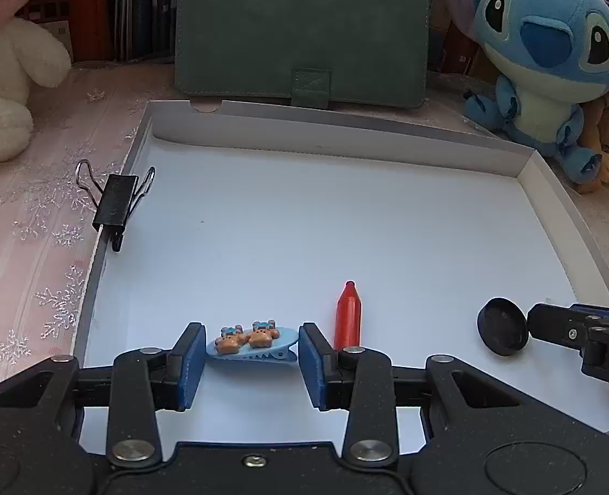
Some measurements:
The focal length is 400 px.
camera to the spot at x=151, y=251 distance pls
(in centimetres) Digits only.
19.5

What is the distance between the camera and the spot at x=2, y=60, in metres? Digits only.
0.198

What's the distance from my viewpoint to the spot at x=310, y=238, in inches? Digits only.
8.9

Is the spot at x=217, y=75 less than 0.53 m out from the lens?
yep

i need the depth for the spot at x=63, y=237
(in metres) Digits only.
0.190

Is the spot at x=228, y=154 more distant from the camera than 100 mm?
yep

